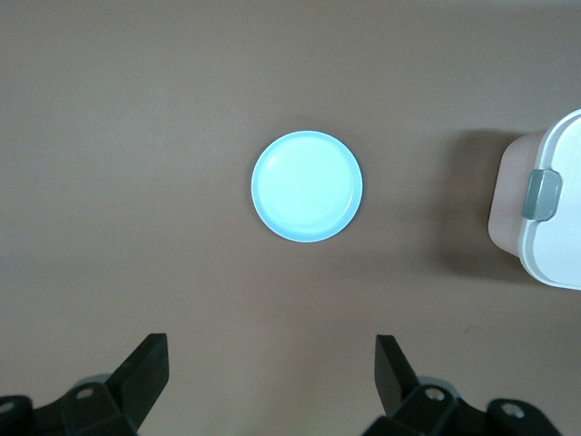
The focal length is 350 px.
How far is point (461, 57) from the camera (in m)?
0.573
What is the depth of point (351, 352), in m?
0.652
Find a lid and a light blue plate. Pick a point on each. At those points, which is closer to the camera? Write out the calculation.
Lid: at (551, 208), depth ≈ 45.2 cm
Light blue plate: at (307, 182), depth ≈ 60.2 cm
Compare the depths: 45.2 < 60.2
Answer: lid
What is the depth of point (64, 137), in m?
0.599
